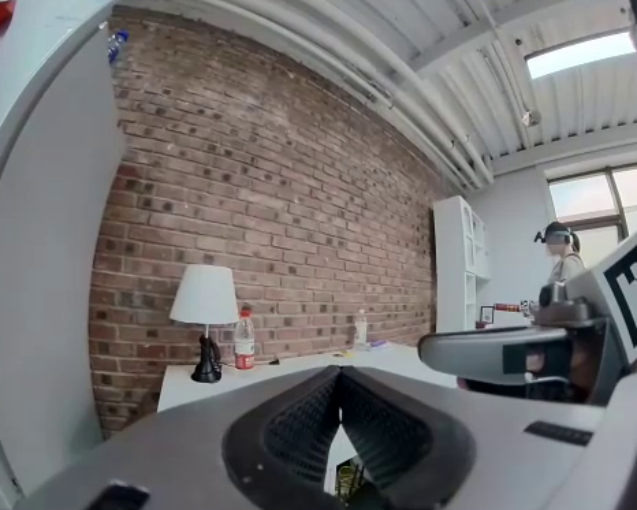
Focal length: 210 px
Work out how far point (194, 256) is from the camera's viewpoint.
0.72 m, roughly.
Quick one: depth of point (388, 308)?
1.27 m, roughly.
Guess how far point (391, 97) is from the lens.
About 1.37 m.
How far is point (196, 302) from me, looking through this camera?
Around 0.52 m.
